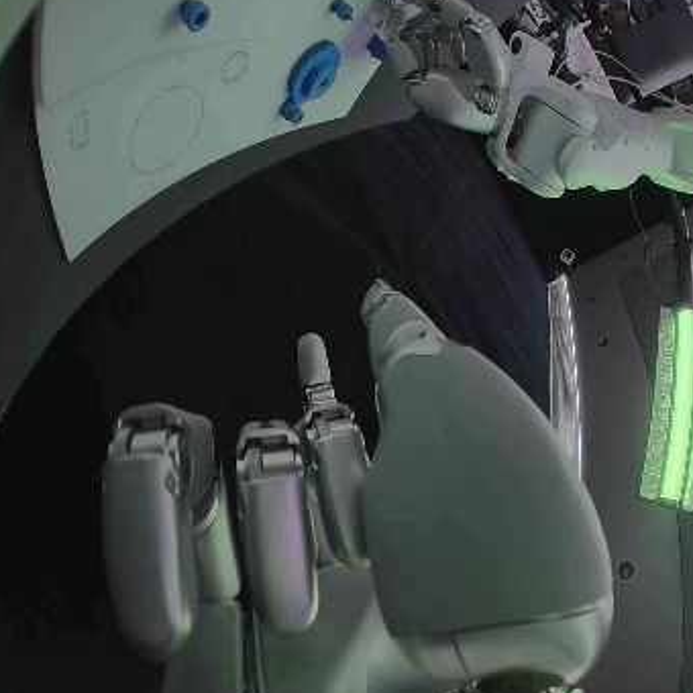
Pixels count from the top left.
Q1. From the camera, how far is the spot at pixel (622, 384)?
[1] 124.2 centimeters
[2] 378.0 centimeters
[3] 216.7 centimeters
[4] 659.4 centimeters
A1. 1

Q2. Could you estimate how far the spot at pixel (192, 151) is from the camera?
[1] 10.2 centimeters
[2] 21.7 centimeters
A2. 2

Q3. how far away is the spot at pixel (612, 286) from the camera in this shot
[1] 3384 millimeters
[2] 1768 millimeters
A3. 2

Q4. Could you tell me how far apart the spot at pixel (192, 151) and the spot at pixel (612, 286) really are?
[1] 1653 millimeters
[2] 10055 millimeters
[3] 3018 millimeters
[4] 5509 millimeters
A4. 3

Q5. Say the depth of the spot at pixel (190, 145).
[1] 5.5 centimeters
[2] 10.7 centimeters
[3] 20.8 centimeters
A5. 3

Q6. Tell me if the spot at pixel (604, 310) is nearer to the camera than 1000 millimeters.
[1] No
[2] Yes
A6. 1

